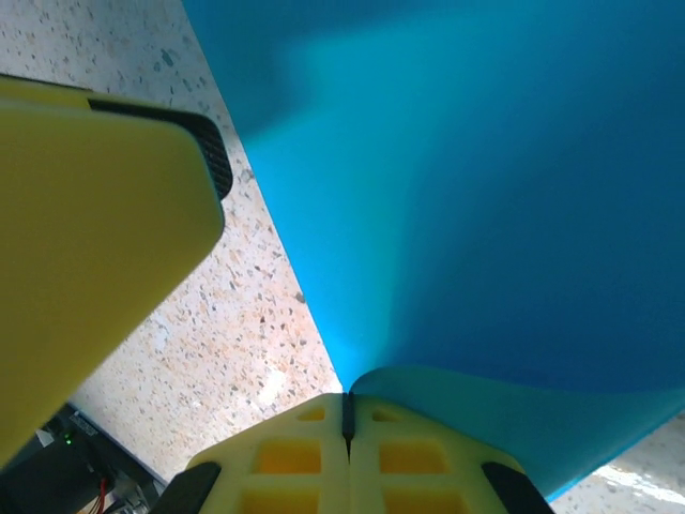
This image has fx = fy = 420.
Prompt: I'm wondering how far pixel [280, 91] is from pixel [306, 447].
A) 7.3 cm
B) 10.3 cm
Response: A

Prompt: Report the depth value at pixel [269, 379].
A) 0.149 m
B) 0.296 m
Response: A

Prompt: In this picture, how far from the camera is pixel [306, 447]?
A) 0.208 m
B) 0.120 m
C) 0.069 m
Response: C

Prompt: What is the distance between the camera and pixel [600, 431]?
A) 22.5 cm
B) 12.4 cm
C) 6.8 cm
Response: C

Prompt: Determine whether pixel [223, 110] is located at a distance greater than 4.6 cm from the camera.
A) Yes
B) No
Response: A

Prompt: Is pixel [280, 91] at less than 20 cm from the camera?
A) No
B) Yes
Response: B

